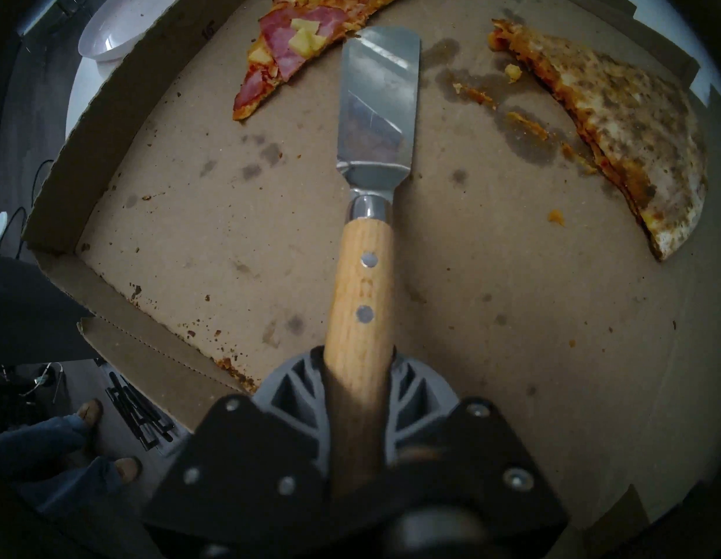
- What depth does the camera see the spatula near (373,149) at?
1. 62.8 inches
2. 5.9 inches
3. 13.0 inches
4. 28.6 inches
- 2
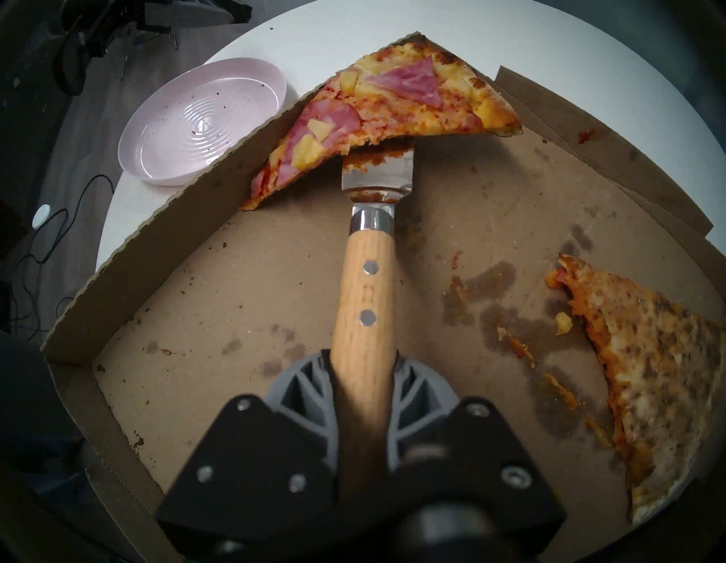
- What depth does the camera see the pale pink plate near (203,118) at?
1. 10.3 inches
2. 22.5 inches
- 1
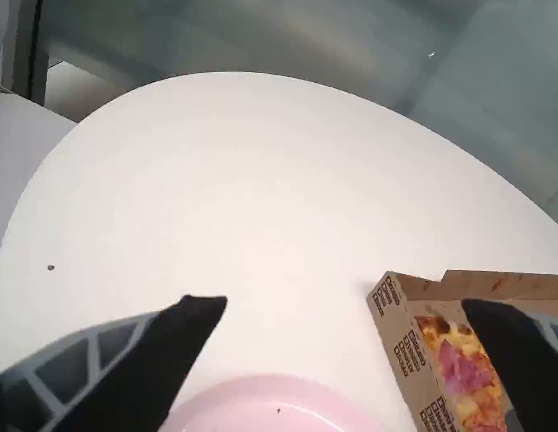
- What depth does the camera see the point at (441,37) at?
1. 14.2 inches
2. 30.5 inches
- 2
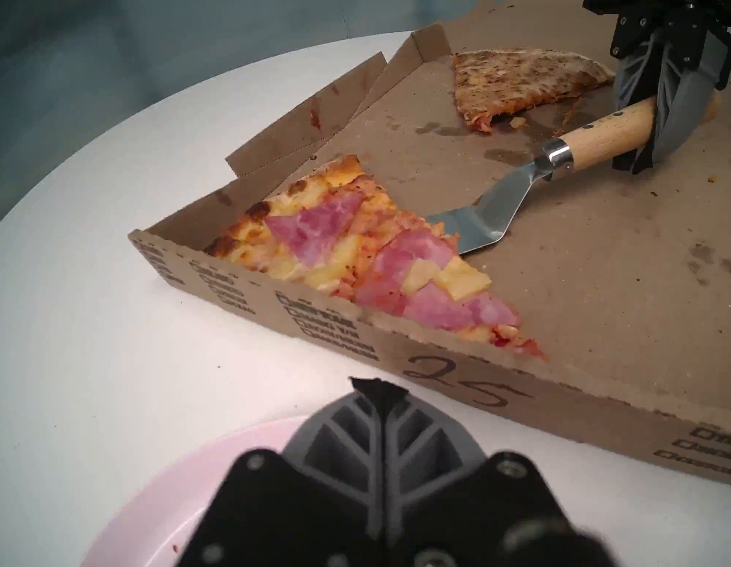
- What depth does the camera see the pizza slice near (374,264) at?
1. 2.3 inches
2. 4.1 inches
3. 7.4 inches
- 3
